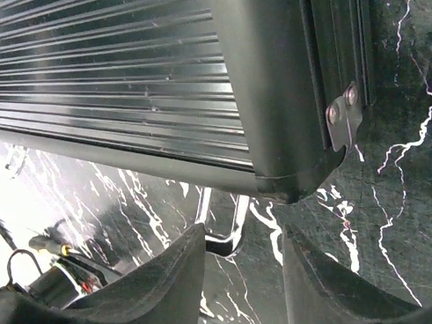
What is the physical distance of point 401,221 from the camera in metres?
0.16

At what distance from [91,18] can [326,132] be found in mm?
78

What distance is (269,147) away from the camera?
9.8 cm

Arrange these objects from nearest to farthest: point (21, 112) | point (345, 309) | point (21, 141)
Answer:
point (345, 309)
point (21, 112)
point (21, 141)

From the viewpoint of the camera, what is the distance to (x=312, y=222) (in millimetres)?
197

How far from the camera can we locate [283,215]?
0.21 metres

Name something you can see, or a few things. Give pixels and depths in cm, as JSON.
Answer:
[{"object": "case", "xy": [94, 64], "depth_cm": 13.3}]

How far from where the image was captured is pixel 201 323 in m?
0.39

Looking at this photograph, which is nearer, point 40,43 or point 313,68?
point 313,68

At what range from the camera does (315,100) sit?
97 millimetres

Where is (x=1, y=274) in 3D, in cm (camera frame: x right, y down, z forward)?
(-45.4, 23.9, 83.3)

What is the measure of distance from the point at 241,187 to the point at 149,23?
0.05 metres

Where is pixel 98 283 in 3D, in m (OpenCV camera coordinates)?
(-0.168, 0.175, 0.552)

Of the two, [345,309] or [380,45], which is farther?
[380,45]

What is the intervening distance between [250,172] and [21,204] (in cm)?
58.0

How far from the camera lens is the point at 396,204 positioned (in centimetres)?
15.7

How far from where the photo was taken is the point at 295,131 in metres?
0.10
